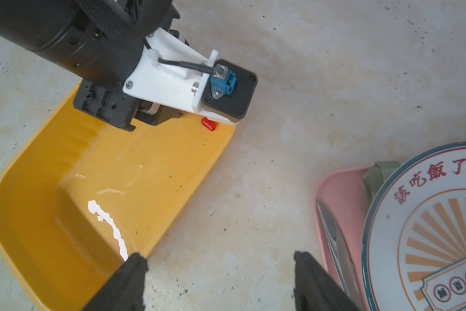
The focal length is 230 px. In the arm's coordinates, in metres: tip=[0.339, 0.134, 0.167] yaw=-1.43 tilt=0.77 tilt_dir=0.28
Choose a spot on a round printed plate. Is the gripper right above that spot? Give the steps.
Round printed plate: at (460, 242)
Where the gripper would land: (242, 223)
Error right in the picture ≈ 0.191 m
Error up in the picture ≈ -0.010 m
Picture right, in the arm's axes = (cos(yaw), sin(yaw)) = (cos(-1.43), sin(-1.43)) = (0.140, -0.990)
Picture up, in the arm's axes = (-sin(yaw), cos(yaw)) = (0.990, 0.140)
Move = error right × picture right + error up × picture up = 0.191 × (0.140, -0.990) + (-0.010) × (0.990, 0.140) = (0.017, -0.190) m
New position = tip + move = (0.339, 0.134) + (0.017, -0.190) = (0.356, -0.056) m
Distance to move = √(0.017² + (-0.190)²) = 0.191 m
Lined up (within 0.02 m)? 0.191 ≥ 0.02, so no
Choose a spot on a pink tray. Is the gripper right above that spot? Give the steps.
Pink tray: at (341, 190)
Where the gripper would land: (242, 223)
Error right in the picture ≈ 0.101 m
Error up in the picture ≈ 0.031 m
Picture right, in the arm's axes = (cos(yaw), sin(yaw)) = (cos(-1.43), sin(-1.43)) = (0.140, -0.990)
Picture up, in the arm's axes = (-sin(yaw), cos(yaw)) = (0.990, 0.140)
Move = error right × picture right + error up × picture up = 0.101 × (0.140, -0.990) + 0.031 × (0.990, 0.140) = (0.045, -0.096) m
New position = tip + move = (0.339, 0.134) + (0.045, -0.096) = (0.384, 0.038) m
Distance to move = √(0.045² + (-0.096)²) = 0.106 m
Lined up (within 0.02 m)? 0.106 ≥ 0.02, so no
